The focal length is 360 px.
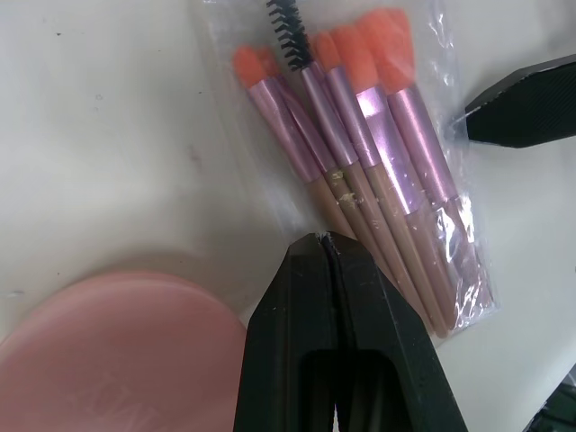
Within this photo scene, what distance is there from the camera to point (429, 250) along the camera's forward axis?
0.358 ft

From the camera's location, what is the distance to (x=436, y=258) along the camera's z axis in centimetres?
11.0

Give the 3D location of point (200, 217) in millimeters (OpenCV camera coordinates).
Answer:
(-21, 1, 88)

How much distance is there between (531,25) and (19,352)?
20.2 centimetres

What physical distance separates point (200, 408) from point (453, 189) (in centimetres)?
9.5

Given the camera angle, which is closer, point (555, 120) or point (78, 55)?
point (78, 55)

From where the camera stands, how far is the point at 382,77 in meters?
0.099

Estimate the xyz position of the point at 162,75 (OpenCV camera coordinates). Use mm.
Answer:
(-29, -33, 83)

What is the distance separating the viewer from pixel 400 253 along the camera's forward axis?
0.351 feet

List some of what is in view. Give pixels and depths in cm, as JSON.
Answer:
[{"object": "pink sponge", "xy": [117, 356], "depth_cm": 7.0}]

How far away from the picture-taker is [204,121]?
0.287 feet

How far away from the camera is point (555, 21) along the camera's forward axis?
0.506 ft

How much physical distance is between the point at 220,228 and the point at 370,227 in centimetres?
4.3

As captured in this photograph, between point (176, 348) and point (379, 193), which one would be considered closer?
point (176, 348)

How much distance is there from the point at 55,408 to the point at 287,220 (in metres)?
0.064

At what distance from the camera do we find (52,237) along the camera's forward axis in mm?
75

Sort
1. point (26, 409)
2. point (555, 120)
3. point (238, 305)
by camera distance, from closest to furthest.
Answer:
point (26, 409) → point (238, 305) → point (555, 120)

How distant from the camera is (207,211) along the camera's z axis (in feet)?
0.292
